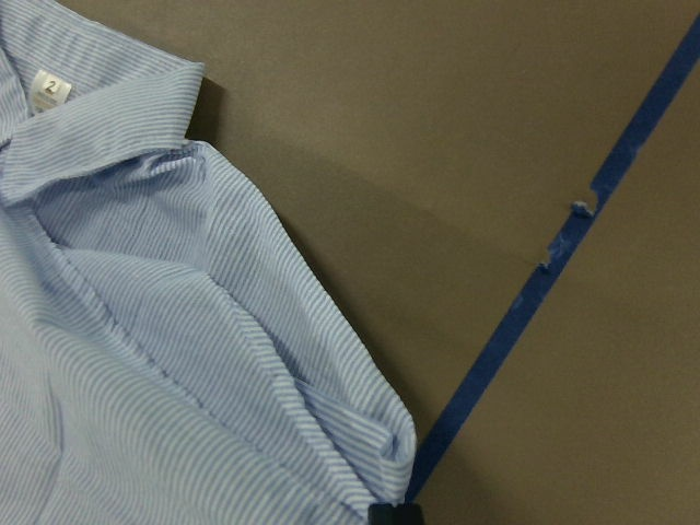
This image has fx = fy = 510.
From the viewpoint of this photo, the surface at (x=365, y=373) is 185 millimeters away.
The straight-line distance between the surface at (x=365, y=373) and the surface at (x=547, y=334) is 87 millimeters.
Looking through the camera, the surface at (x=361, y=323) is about 234 millimeters away.
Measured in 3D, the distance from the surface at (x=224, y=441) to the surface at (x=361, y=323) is 79 millimeters.
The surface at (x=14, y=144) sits 252 millimeters from the camera.
